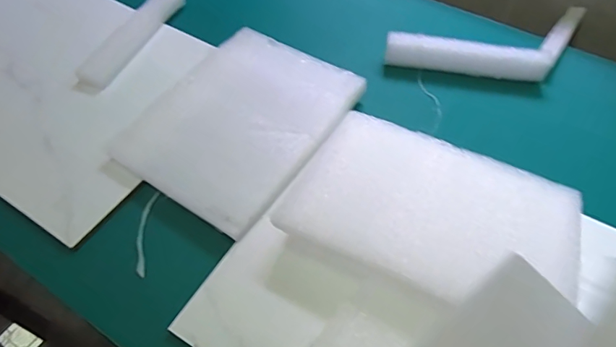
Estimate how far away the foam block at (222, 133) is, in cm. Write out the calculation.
Edges: (298, 50), (172, 199)
Physical size ≈ 21.8 cm
Size in the image = √((298 - 172)² + (199 - 50)²) = 195 px
Focal length ≈ 460 px
Distance from the camera = focal length × physical size / size in the image = 460 × 21.8 / 195 = 51.4 cm
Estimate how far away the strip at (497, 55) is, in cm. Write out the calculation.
Edges: (384, 63), (572, 36)
Physical size ≈ 23.9 cm
Size in the image = √((572 - 384)² + (63 - 36)²) = 190 px
Distance from the camera = focal length × physical size / size in the image = 460 × 23.9 / 190 = 57.9 cm
